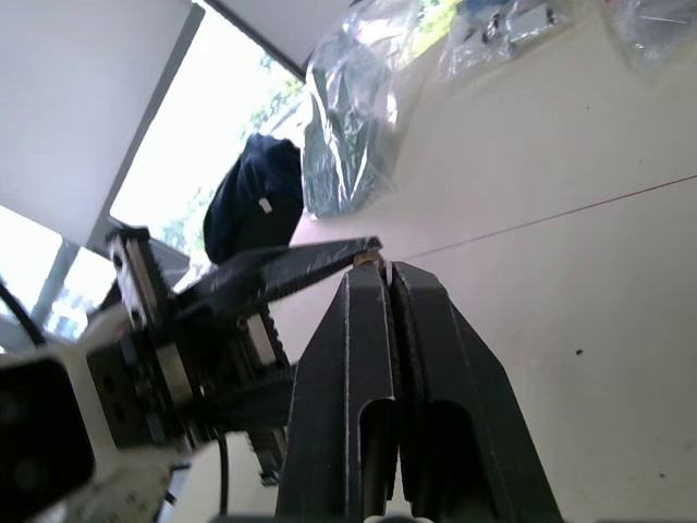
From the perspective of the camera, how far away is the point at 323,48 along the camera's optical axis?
0.574 m

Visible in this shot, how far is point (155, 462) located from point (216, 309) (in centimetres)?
5.6

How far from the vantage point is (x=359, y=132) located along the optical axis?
20.32 inches

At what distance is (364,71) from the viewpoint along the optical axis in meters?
0.521

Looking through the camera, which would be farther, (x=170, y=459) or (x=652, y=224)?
(x=652, y=224)

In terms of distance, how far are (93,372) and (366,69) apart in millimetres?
481

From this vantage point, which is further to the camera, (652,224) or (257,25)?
(257,25)

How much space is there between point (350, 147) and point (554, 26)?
0.237 meters

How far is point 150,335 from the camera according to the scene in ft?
0.440

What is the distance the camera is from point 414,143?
18.89 inches

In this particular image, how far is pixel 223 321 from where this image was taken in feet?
0.477

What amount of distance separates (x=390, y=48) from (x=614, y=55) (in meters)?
0.276

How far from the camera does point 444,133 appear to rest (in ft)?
1.427

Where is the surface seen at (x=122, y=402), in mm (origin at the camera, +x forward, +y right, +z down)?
(134, -69, 44)

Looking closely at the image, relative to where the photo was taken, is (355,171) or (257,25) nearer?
(355,171)

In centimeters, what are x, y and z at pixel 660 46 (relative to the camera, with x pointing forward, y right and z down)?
(25.1, 18.8, -12.7)

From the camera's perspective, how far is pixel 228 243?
1048 millimetres
